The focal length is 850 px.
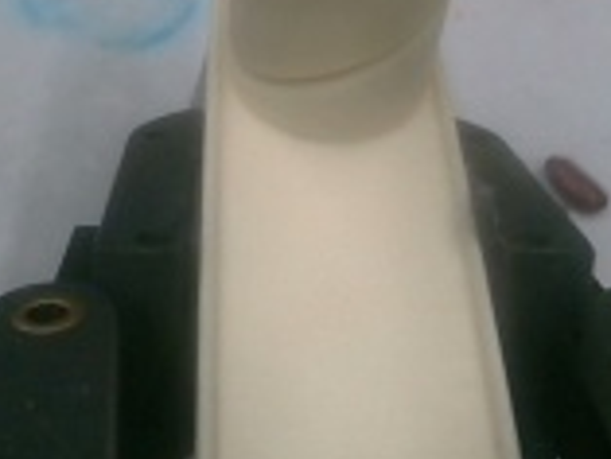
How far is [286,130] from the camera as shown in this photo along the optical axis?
93mm

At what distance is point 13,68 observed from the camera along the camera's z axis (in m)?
0.20

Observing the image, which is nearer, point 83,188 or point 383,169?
point 383,169

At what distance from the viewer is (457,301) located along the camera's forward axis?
8.2 cm

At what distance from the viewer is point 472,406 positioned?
0.08 metres

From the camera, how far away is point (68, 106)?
0.20 m

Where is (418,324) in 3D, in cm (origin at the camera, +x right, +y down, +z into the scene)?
(1.0, 0.9, 8.1)

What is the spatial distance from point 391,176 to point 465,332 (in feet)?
0.06

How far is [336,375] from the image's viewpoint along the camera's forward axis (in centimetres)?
7.7

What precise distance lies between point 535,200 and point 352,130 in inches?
0.80

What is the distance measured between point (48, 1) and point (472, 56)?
4.45 inches

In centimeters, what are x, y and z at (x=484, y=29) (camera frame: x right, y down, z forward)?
(4.7, -5.3, 22.3)

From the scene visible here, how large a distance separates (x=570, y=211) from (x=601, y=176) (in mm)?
14

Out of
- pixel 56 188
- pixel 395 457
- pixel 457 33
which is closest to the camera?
pixel 395 457

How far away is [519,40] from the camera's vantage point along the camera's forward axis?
0.728 ft

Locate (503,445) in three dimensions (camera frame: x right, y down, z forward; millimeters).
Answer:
(17, 18, 74)

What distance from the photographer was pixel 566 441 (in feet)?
0.26

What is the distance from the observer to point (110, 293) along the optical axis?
0.258ft

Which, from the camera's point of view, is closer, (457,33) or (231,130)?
(231,130)

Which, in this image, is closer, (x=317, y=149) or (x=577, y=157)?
(x=317, y=149)

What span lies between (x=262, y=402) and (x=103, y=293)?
0.02 meters

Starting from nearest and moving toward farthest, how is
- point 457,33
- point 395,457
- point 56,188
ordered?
point 395,457 → point 56,188 → point 457,33
